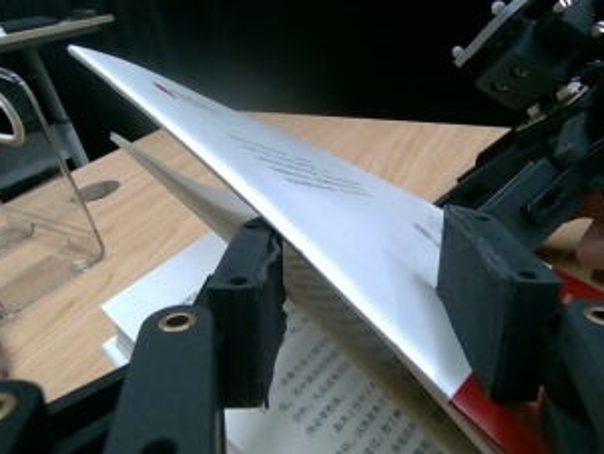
Prompt: What's the z-distance of the surface at (504, 153) from the camera?
Response: 24.3 cm

Prompt: What's the z-distance of the surface at (590, 276) from the camera?
Response: 25.2 cm

Prompt: What's the z-distance of the surface at (259, 326) from the camera?
Response: 7.5 cm

Prompt: What's the z-distance of the surface at (514, 352) from the camera?
Response: 6.9 cm

Prompt: What's the z-distance of the surface at (53, 107) from the camera?
Response: 173.6 cm

Prompt: What's the z-distance of the surface at (297, 133) from the camera?
Response: 52.6 cm

Prompt: The surface at (504, 153) is how far from the surface at (590, 276)?
Response: 9.1 cm

Prompt: At what distance from the camera does the surface at (522, 402) appear?
Response: 7.3 cm

